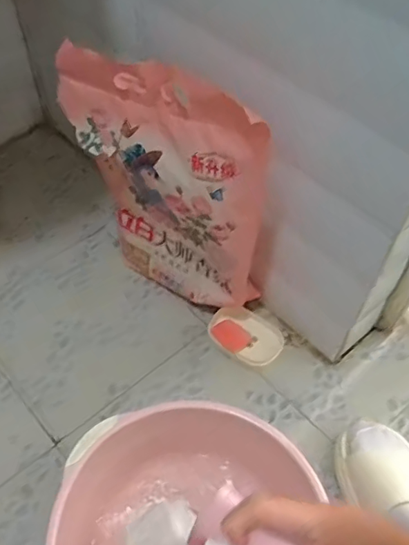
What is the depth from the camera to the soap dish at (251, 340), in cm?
83.1
